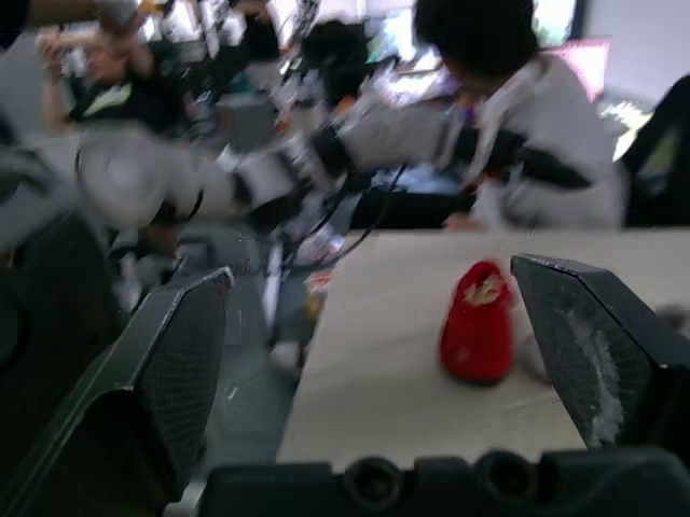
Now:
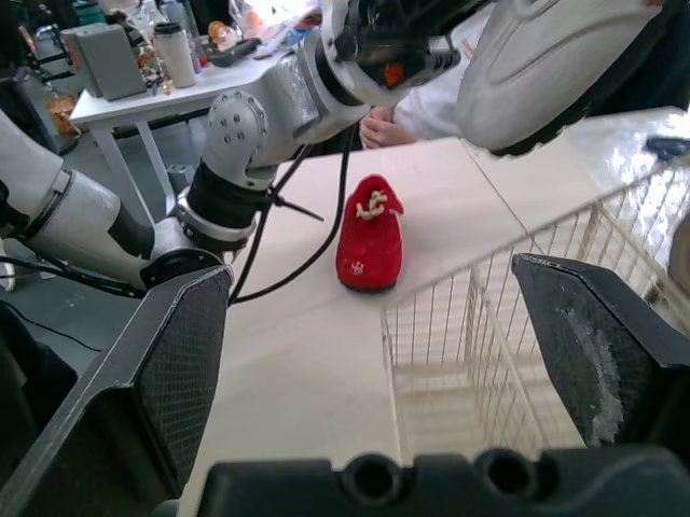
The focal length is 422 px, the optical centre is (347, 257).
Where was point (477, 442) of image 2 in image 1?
out of view
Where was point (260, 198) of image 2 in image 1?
moved
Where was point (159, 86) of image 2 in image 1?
hidden
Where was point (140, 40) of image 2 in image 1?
[278, 111]
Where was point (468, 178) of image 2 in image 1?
hidden
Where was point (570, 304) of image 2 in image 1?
on the gripper
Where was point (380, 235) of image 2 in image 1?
[488, 325]
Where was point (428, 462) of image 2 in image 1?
on the gripper
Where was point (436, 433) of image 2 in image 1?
out of view
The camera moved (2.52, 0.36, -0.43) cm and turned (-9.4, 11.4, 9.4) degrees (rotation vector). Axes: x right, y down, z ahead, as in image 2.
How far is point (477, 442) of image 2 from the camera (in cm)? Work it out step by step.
Match in image 1: out of view, so can't triangulate
Depth by eye: about 32.5 cm
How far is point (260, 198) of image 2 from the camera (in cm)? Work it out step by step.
Match in image 1: it moved, so can't triangulate
Depth by eye: about 32.5 cm
